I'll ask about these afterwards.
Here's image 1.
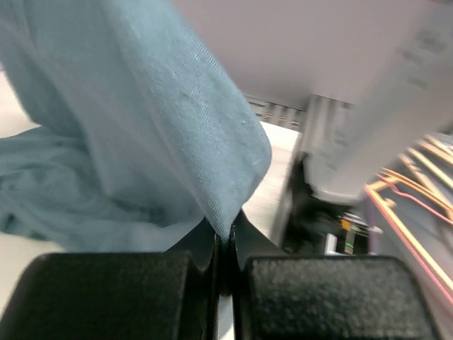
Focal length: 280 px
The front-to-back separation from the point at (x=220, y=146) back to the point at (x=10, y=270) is 28.9cm.
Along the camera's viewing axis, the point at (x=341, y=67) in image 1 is 53.4cm out.
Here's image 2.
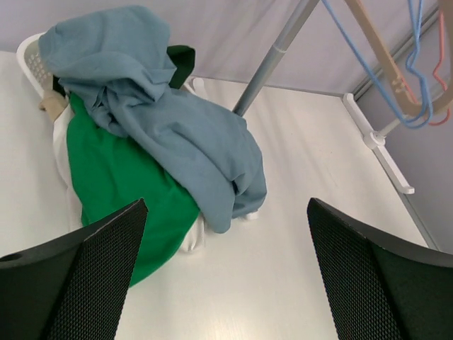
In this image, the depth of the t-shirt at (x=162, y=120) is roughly 37.2cm.
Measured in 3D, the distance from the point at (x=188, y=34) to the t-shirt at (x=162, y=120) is 34.7cm.
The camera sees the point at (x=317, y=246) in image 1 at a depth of 41.9cm.
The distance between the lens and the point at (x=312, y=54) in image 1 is 53.5cm.
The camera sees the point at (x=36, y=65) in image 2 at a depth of 48.6cm.
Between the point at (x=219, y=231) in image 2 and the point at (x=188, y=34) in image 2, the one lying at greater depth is the point at (x=188, y=34) in image 2.
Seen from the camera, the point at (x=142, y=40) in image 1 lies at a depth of 10.2cm.
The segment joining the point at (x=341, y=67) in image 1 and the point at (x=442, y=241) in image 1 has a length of 34.8cm.
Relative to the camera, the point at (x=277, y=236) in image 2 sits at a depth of 53.9cm.
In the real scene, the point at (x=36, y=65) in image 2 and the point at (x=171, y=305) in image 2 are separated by 47.1cm, point to point.
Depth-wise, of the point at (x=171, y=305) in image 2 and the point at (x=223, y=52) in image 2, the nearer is the point at (x=171, y=305) in image 2.
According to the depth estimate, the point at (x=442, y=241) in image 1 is 42.4cm from the camera.
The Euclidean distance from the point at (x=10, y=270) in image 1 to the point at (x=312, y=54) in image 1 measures 62.2cm.
